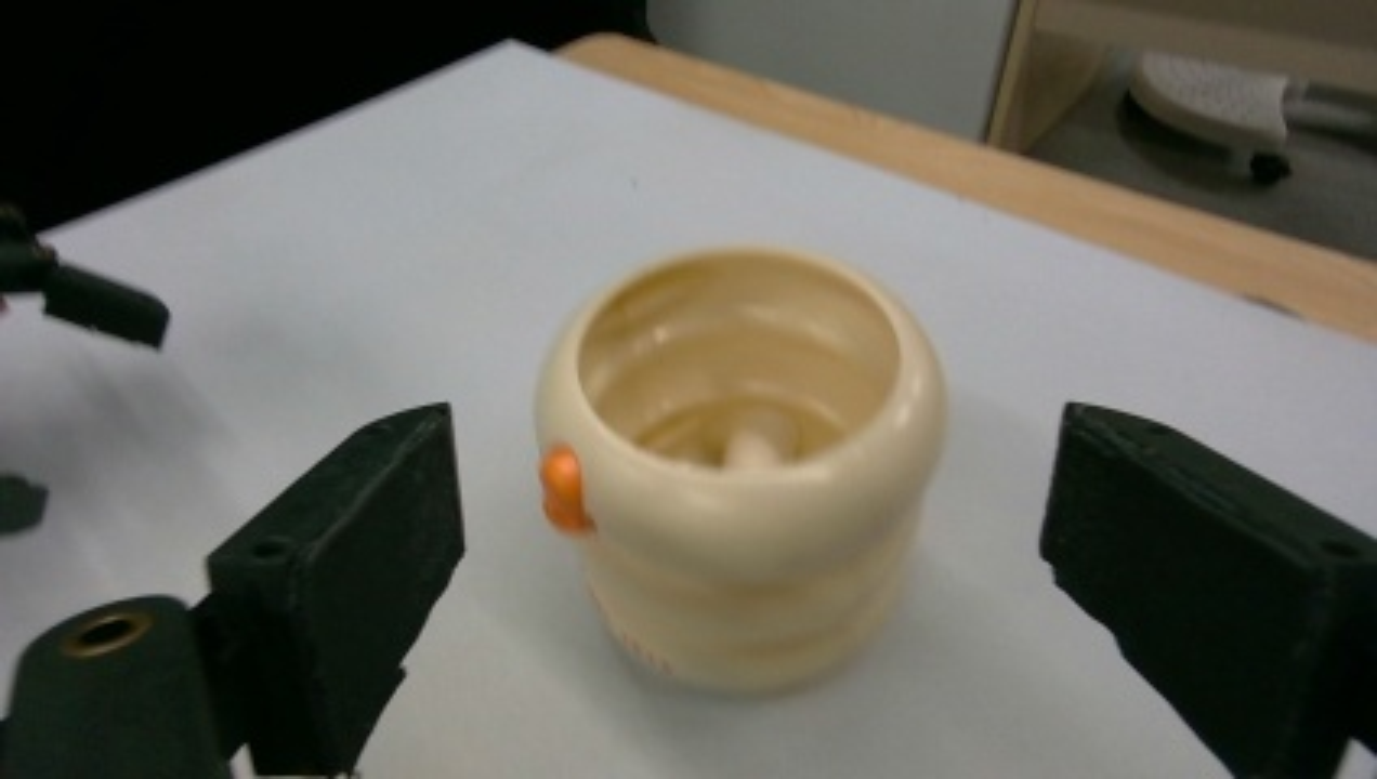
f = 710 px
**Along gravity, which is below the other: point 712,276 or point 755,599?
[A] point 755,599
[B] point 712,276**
A

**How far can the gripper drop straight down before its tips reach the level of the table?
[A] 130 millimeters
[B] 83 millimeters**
A

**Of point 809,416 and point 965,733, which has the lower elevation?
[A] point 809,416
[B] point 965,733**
B

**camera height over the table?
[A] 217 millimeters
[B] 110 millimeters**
A

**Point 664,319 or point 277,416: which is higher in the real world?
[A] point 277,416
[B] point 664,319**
B

